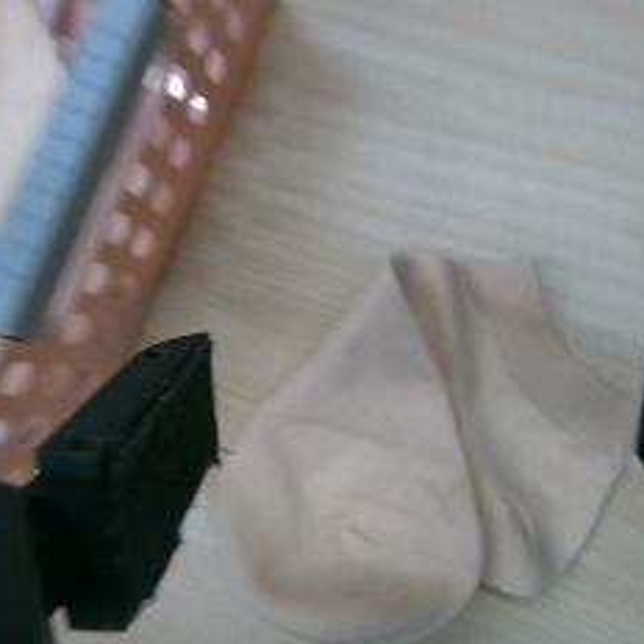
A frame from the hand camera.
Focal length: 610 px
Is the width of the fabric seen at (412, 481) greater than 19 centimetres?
Nope.
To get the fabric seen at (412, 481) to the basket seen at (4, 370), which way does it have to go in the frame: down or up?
Up.
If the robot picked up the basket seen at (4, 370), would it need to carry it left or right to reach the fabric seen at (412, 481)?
Right.
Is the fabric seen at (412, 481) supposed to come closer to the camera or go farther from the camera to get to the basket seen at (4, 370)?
Closer.
